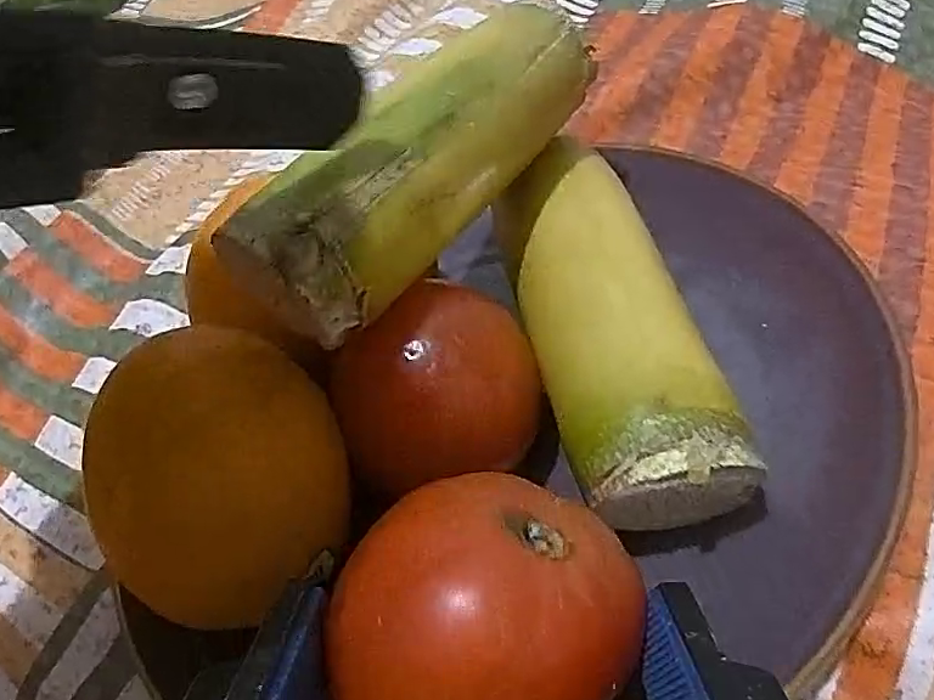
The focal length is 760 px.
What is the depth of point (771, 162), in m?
0.215
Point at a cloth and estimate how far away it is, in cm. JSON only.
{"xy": [916, 100], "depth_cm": 23.5}
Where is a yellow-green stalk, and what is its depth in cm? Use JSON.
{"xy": [659, 445], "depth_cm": 12.8}
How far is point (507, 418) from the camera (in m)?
0.148
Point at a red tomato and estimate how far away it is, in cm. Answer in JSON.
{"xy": [484, 626], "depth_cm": 9.8}
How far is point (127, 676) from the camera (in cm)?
15.6
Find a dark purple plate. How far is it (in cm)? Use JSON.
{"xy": [788, 309], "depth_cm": 16.2}
